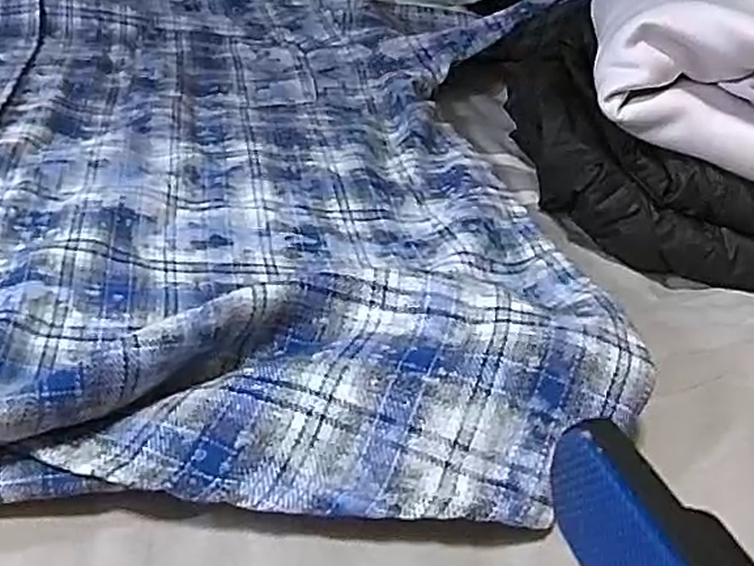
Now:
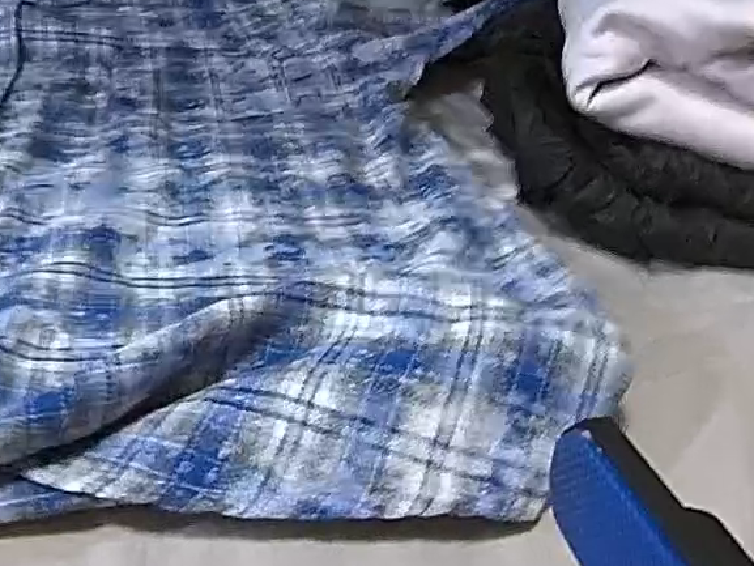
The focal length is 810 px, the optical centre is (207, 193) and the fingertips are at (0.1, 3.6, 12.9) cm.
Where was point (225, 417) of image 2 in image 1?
[242, 406]
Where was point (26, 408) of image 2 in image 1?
[38, 385]
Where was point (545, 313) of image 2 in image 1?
[569, 319]
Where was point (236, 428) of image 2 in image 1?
[254, 418]
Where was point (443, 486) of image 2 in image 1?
[460, 489]
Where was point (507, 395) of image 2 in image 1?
[529, 400]
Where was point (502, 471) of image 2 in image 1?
[519, 476]
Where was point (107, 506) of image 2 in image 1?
[117, 491]
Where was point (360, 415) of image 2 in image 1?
[380, 411]
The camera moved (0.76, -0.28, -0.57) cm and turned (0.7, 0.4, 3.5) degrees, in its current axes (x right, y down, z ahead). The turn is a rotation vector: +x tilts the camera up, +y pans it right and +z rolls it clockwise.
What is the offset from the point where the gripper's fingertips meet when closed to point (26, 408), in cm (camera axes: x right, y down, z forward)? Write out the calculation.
Match in image 1: (38, 385)
Lens distortion: too large to triangulate
Depth by eye ≈ 23.1 cm
Right of the camera ≈ -5.4 cm
Down from the camera ≈ 6.4 cm
Offset = (right, down, depth) - fingertips = (-5.4, 6.4, 23.1) - (0.1, 3.6, 12.9) = (-5.5, 2.8, 10.2) cm
Between the fingers? no
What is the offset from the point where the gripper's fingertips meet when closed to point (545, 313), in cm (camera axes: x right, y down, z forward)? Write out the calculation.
Match in image 1: (569, 319)
Lens distortion: too large to triangulate
Depth by eye ≈ 25.4 cm
Right of the camera ≈ 11.4 cm
Down from the camera ≈ 4.0 cm
Offset = (right, down, depth) - fingertips = (11.4, 4.0, 25.4) - (0.1, 3.6, 12.9) = (11.3, 0.4, 12.5) cm
Between the fingers? no
